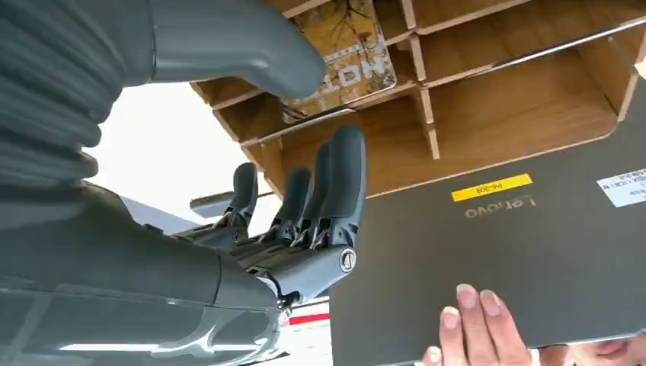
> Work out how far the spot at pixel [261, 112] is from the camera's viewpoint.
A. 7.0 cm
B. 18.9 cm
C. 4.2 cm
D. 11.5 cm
B
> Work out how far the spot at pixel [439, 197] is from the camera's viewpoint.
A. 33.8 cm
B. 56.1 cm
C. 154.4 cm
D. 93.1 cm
A
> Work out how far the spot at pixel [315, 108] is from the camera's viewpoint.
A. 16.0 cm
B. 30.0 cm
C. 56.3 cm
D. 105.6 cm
A
